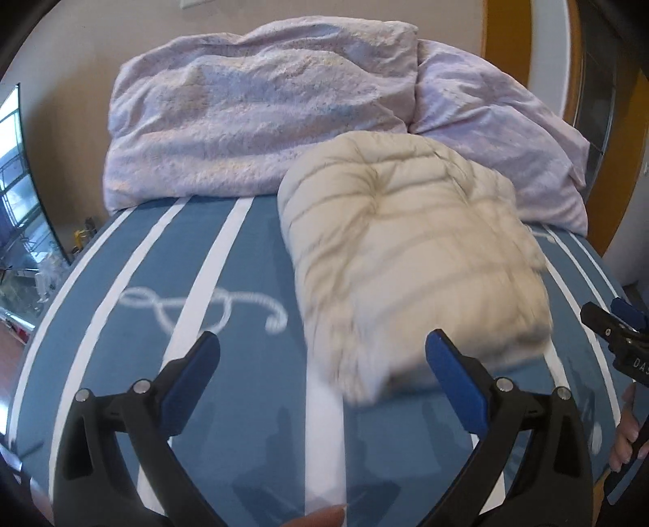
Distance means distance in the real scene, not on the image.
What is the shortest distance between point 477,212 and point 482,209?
1.8 centimetres

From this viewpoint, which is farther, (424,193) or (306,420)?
(424,193)

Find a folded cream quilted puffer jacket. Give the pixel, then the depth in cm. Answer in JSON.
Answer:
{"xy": [410, 251], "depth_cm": 16.6}

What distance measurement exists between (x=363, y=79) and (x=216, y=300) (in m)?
0.400

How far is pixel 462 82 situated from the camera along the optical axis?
1.020 feet

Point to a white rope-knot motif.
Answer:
[252, 296]

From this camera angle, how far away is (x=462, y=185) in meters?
0.249

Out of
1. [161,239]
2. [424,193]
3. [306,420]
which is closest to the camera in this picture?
[306,420]

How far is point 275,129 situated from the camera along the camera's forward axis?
35.9 cm

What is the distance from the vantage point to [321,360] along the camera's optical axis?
170 millimetres

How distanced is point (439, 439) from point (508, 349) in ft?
0.321

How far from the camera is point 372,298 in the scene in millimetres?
156

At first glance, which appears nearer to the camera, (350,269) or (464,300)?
(464,300)

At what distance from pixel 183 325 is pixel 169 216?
0.792 ft

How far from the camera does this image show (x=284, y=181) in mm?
280

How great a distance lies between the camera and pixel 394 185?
0.808 feet

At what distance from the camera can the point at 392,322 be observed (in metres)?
0.142

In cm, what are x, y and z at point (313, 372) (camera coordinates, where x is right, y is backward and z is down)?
(-0.8, -19.0, 8.7)

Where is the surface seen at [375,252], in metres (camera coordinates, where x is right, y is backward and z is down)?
(0.038, -0.176, -0.009)
